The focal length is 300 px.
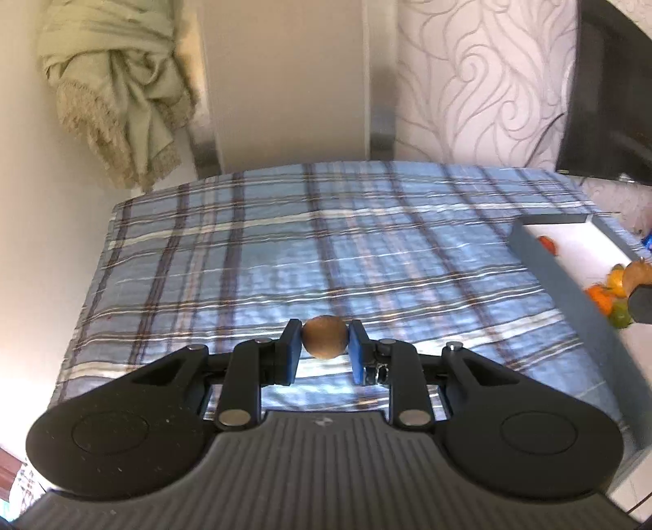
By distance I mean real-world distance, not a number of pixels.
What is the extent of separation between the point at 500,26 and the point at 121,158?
787 mm

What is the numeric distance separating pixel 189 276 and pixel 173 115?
0.32 m

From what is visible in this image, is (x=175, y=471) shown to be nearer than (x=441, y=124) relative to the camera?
Yes

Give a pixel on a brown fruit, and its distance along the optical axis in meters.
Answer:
(325, 336), 0.140 meters

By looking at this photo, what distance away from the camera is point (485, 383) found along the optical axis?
0.07 meters

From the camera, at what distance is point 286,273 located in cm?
31.2

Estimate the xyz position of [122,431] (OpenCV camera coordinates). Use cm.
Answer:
(-4.3, 3.7, 4.6)

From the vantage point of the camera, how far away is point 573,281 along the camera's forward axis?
0.708 ft

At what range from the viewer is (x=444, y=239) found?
1.145 feet

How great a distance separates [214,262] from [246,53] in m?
0.37

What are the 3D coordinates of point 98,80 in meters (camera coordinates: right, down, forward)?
(-0.302, -0.234, 0.267)

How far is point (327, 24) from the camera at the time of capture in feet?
1.35

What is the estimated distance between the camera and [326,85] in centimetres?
48.2

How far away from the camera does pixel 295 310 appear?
0.27m

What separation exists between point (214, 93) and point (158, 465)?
0.56 m

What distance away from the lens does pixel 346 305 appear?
27.4 centimetres

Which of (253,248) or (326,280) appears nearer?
(326,280)

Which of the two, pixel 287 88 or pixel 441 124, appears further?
pixel 441 124
